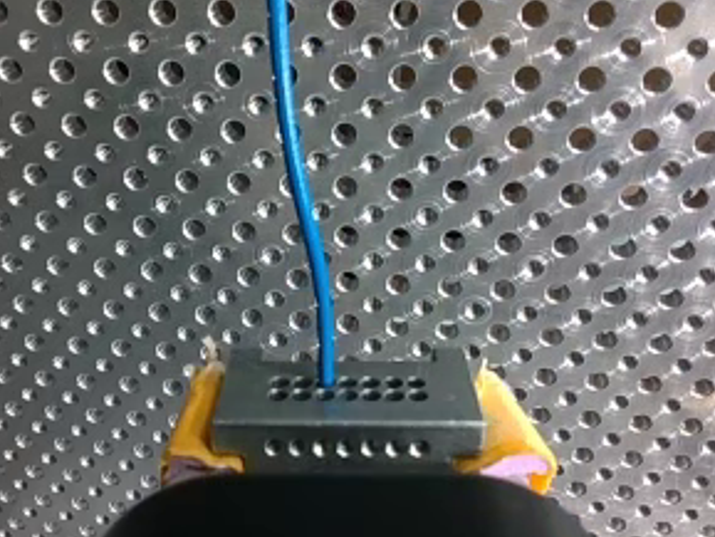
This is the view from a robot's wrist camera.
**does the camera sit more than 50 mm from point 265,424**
Yes.

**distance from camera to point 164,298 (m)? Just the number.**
0.307

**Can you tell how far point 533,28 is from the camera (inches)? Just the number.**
9.4

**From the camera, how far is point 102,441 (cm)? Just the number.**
35.3

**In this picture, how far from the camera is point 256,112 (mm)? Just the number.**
263

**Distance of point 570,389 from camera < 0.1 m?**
No.

